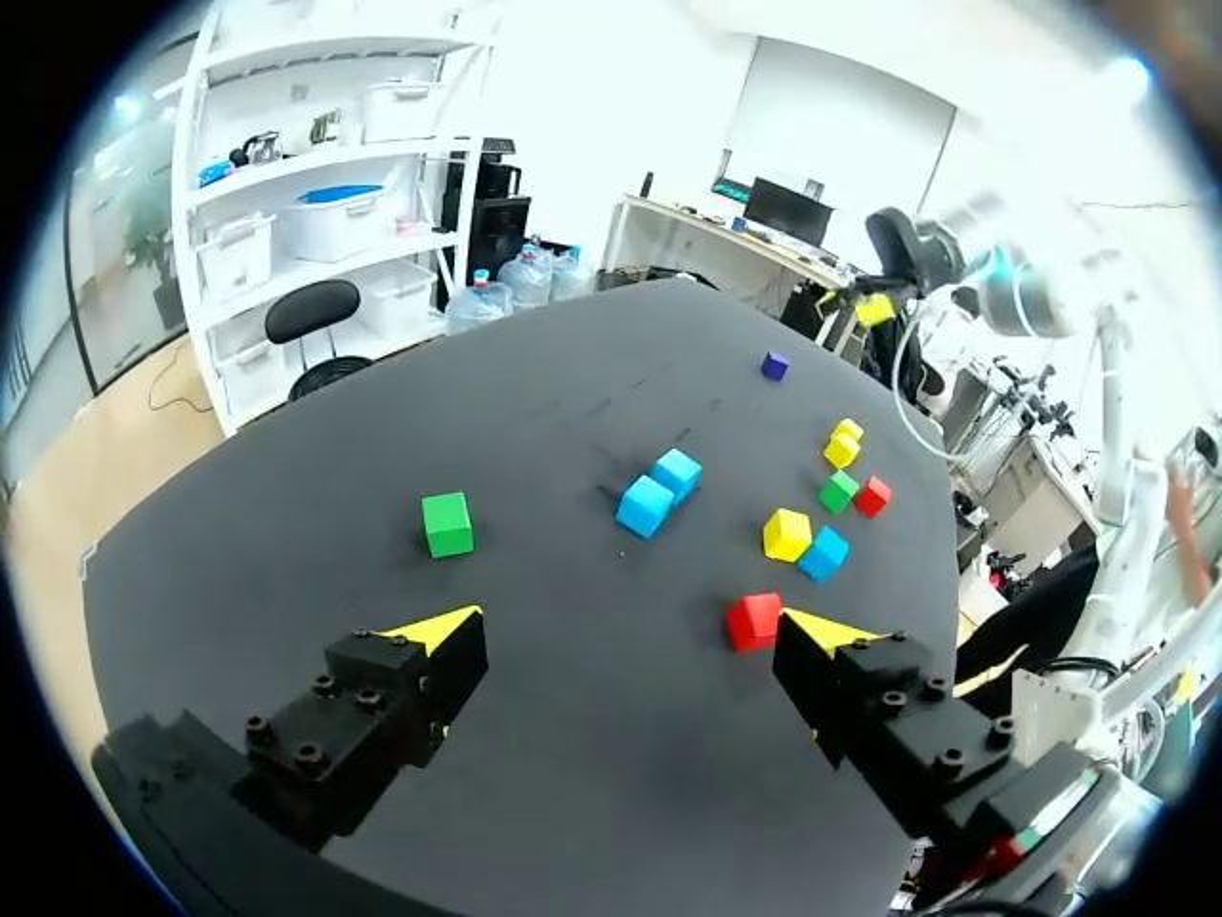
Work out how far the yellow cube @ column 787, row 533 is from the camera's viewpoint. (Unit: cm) 30.2 cm or so.
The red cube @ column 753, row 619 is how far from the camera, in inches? I'd say 9.4 in.
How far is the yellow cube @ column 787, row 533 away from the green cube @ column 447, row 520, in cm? Roughly 25.2 cm.
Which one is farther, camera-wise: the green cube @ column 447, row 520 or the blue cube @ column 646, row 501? The blue cube is more distant.
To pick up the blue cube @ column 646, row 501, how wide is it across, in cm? Something like 3.3 cm.
